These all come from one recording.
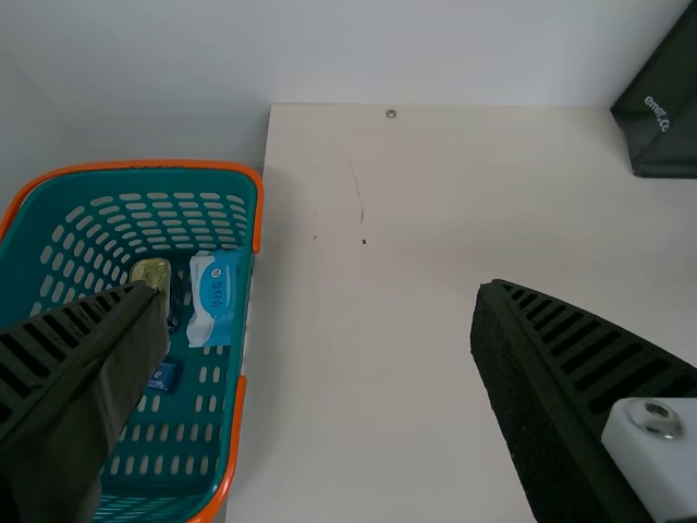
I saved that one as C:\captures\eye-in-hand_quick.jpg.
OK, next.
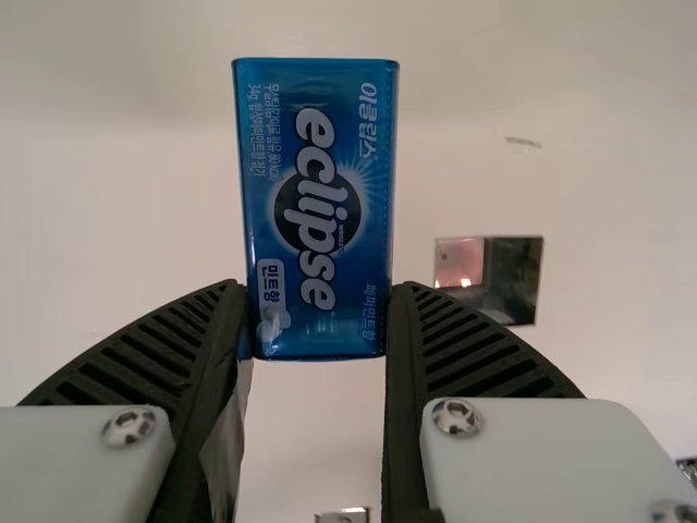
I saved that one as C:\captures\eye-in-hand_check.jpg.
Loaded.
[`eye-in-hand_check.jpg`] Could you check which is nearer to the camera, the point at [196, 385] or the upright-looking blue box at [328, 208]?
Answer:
The point at [196, 385]
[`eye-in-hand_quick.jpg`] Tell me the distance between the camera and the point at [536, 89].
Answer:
59 cm
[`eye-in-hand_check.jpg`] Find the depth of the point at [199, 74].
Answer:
21 cm
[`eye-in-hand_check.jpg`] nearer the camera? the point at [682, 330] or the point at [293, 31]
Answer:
The point at [293, 31]
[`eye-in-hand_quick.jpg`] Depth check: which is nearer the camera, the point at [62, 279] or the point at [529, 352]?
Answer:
The point at [529, 352]
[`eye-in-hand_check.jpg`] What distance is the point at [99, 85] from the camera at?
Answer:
20 cm
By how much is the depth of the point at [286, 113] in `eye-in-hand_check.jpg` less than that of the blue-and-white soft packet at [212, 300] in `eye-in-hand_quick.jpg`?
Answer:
46 cm
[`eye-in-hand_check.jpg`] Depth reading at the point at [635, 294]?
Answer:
28 cm
